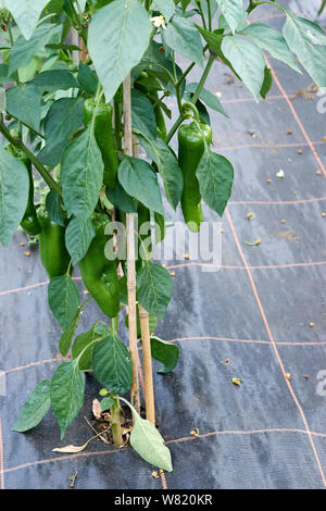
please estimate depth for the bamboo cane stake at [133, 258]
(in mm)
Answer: 1335
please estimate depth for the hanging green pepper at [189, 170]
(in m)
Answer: 1.287
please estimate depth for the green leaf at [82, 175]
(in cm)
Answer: 115.8
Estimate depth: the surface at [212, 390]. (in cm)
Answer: 171.4
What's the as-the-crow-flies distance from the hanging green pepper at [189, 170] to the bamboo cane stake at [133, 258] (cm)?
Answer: 15.0
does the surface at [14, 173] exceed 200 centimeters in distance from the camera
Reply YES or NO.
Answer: NO
